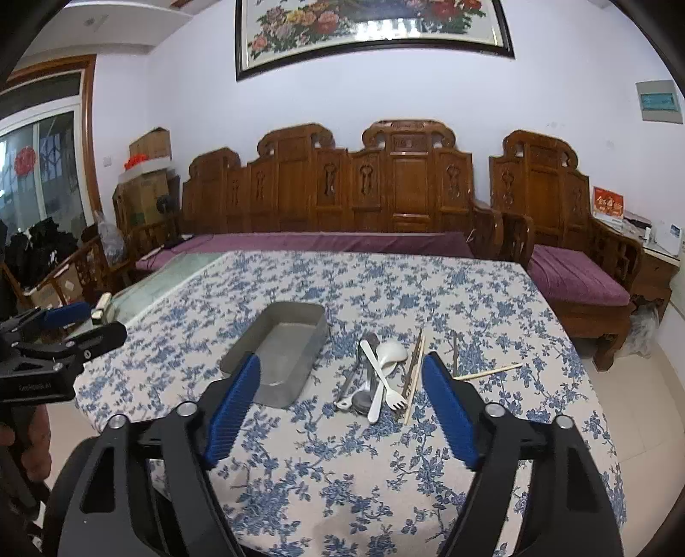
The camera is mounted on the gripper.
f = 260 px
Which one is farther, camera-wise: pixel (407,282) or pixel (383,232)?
Pixel (383,232)
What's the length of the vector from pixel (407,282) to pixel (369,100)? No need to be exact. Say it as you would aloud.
One thousand two hundred two millimetres
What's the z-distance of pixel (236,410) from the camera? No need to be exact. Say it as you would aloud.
Eighty-eight millimetres
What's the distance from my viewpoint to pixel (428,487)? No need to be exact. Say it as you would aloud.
Two hundred twenty-six millimetres
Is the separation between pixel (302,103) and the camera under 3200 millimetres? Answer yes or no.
Yes
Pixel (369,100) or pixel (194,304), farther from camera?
Pixel (369,100)
